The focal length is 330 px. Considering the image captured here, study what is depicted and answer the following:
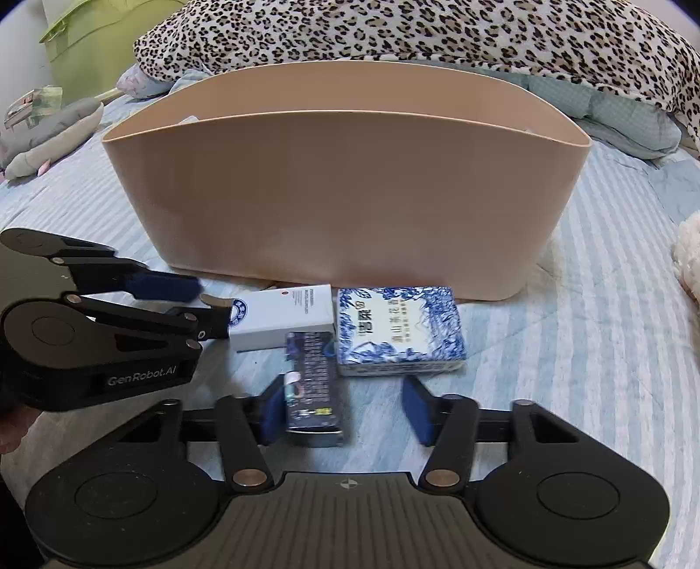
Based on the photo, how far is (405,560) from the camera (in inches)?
1.50

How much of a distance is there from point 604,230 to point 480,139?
0.828ft

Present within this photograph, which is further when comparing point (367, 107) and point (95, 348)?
point (367, 107)

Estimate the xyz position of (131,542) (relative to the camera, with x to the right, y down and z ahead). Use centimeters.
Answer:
(-3.5, 3.8, 3.3)

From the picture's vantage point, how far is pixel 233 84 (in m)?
0.260

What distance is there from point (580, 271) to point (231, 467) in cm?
27.0

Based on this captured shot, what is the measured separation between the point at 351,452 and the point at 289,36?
784 millimetres

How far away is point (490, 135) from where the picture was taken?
109 millimetres

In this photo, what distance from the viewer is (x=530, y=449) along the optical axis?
6.2 cm

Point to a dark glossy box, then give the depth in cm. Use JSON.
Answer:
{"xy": [313, 385], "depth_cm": 12.5}

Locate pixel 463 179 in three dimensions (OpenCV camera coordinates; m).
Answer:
(0.050, -0.055, 0.128)

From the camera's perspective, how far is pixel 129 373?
0.098m

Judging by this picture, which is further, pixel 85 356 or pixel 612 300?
pixel 612 300

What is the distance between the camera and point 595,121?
472 mm

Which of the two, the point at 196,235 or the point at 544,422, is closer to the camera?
the point at 544,422

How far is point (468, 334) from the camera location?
183 mm

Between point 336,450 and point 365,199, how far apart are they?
0.384ft

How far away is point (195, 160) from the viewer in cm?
13.6
